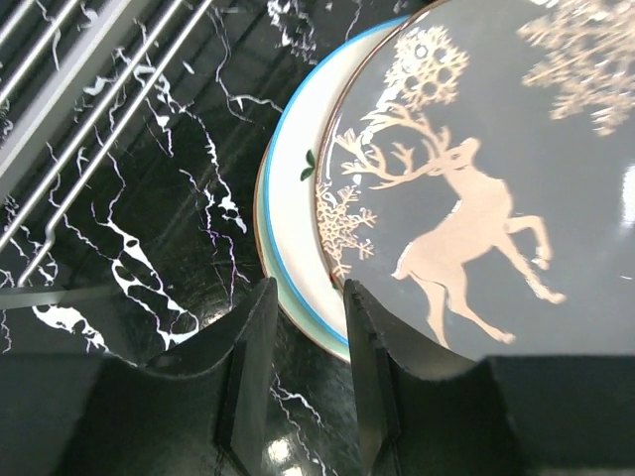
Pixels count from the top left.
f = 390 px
**Range to pixel <300, 320>?**
About 21.8 centimeters.

**Which has the larger depth value, pixel <49, 99> or pixel <96, 142>?**
That's pixel <96, 142>.

**From the camera, how far is pixel <296, 321>?**
21.9 centimeters or so.

**Does pixel <512, 291> appear deeper in the image than pixel <232, 155>? True or false?**
false

